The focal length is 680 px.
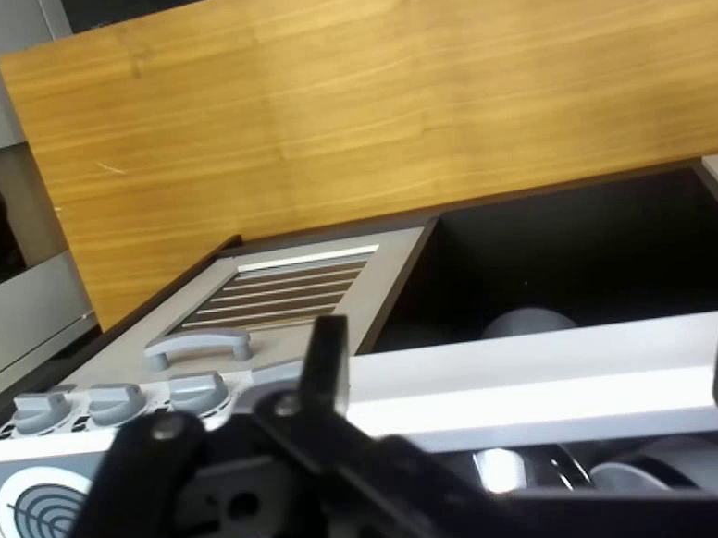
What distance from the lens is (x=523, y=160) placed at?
0.838 meters

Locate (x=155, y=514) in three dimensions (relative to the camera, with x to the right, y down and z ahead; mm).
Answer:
(-26, 32, 91)

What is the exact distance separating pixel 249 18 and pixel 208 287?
35.5 cm

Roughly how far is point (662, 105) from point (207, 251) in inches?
25.94

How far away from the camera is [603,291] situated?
79.4cm

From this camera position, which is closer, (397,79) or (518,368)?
(518,368)

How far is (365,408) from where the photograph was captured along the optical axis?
39.9 centimetres

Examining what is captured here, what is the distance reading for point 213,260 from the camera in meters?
0.918

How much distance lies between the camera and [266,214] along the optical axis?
3.221ft

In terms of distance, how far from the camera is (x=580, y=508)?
9.2 cm

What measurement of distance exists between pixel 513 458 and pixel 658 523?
0.314m

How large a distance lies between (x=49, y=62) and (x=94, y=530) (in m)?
1.057

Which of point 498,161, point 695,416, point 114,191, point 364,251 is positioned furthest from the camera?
point 114,191

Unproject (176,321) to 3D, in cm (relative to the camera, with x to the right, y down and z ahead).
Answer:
(-18.9, 5.4, 72.3)

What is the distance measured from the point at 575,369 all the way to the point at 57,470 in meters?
0.356

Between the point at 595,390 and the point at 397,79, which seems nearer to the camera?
the point at 595,390

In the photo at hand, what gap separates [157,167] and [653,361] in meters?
0.809

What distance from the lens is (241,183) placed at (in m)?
0.977

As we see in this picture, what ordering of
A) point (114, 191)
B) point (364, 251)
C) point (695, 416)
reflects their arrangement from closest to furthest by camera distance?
point (695, 416) < point (364, 251) < point (114, 191)

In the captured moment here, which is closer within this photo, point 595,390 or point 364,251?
point 595,390

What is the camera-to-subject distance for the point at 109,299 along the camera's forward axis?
44.43 inches

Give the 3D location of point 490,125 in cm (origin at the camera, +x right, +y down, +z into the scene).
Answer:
(16.5, -18.0, 83.6)

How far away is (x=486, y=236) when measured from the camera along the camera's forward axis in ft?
2.668
